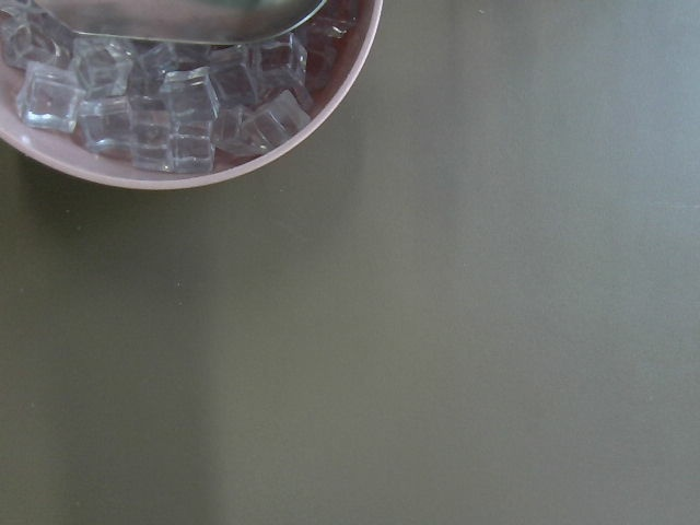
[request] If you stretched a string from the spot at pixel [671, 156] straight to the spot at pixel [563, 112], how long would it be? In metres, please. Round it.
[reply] Between the spot at pixel [671, 156] and the spot at pixel [563, 112], the distance is 0.08 metres.
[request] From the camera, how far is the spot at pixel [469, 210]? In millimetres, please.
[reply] The depth of the spot at pixel [469, 210] is 328 millimetres.
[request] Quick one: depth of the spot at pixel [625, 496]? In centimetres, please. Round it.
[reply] The spot at pixel [625, 496] is at a depth of 34 centimetres.
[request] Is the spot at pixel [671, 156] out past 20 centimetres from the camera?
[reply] yes
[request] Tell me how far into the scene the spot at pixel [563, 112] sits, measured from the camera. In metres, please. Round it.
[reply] Seen from the camera, the spot at pixel [563, 112] lies at a depth of 0.34 metres.
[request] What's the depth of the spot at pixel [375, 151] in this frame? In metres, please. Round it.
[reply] Looking through the camera, the spot at pixel [375, 151] is about 0.32 metres away.
